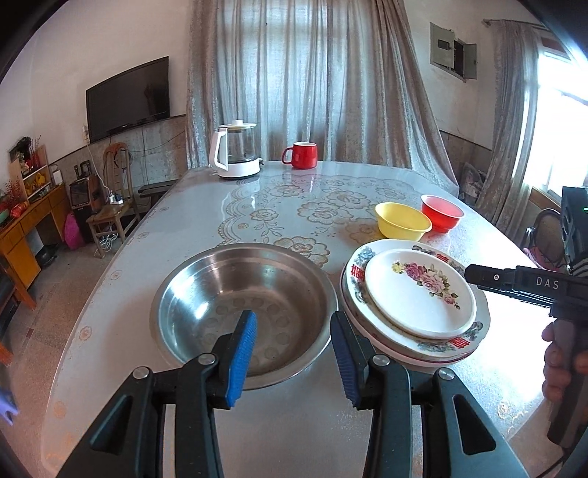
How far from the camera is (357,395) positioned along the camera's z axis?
0.207ft

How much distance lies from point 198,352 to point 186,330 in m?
0.026

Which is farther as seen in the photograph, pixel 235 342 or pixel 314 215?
pixel 314 215

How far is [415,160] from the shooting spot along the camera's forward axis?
158.7 centimetres

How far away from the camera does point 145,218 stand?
1.473ft

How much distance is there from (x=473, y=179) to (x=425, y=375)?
9.475ft

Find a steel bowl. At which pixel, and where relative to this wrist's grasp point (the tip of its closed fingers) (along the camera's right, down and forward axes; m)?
(269,285), offset (-0.027, -0.001, 0.140)

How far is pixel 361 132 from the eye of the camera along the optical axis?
5.268 feet

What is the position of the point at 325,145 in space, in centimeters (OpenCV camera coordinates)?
(28.2, -95.1, 174.9)

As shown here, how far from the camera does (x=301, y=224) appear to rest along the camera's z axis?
0.426 metres

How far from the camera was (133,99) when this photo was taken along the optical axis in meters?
1.255

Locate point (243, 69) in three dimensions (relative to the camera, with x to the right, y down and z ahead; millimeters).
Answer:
(-381, -1471, 1290)

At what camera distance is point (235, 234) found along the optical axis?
392mm

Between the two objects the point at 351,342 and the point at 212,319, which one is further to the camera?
the point at 212,319

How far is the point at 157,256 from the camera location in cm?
33.4

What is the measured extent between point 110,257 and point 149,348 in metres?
2.045

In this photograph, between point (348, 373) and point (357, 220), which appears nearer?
point (348, 373)

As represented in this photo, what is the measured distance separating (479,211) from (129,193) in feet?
11.844
